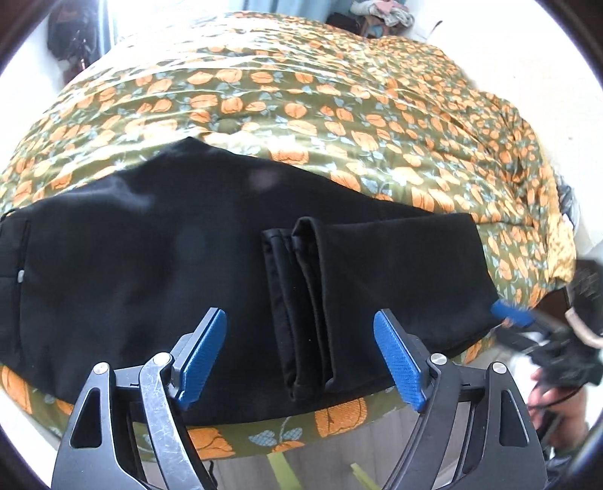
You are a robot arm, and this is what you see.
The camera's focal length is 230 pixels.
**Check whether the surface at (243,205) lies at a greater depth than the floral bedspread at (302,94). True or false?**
False.

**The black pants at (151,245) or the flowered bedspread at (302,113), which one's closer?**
Going with the black pants.

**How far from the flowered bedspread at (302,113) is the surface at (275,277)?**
I get 27.8 centimetres.

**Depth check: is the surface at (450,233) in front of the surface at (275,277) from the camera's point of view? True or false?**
False.

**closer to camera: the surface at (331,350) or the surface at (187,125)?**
the surface at (331,350)

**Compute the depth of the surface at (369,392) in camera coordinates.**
The depth is 14.8 centimetres.

